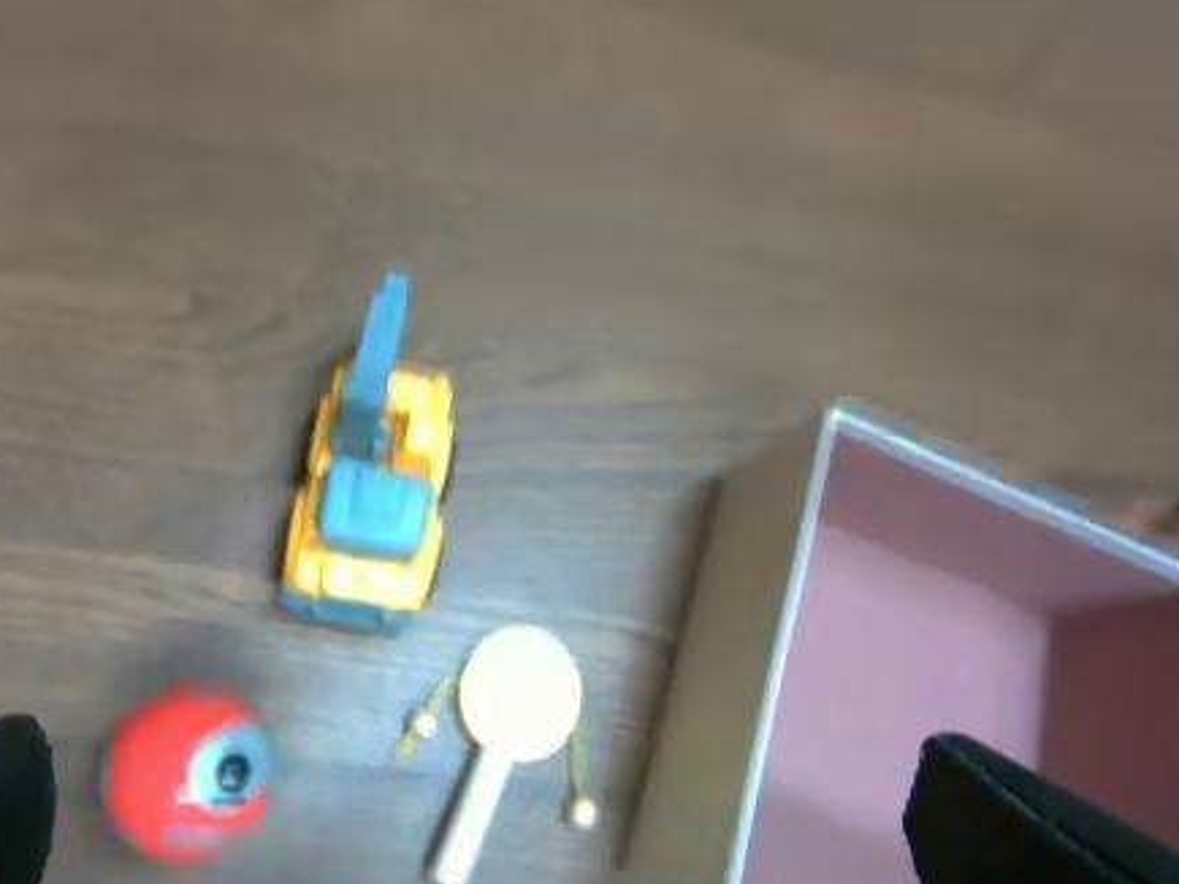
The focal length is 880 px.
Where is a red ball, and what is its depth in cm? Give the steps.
Pixel: (191, 749)
Opposite edges: (173, 859), (201, 693)
Size in the image = √((201 − 173)² + (859 − 693)²) = 168 px
Real size ≈ 5.3 cm
Depth = focal length × real size / size in the image = 880 × 5.3 / 168 = 27.8 cm
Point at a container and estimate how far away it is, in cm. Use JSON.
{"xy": [920, 608], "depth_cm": 43.2}
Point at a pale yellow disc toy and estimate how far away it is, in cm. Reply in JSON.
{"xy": [521, 687], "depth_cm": 36.6}
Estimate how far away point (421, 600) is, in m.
0.346
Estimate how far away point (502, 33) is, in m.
0.497
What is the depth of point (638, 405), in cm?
43.6
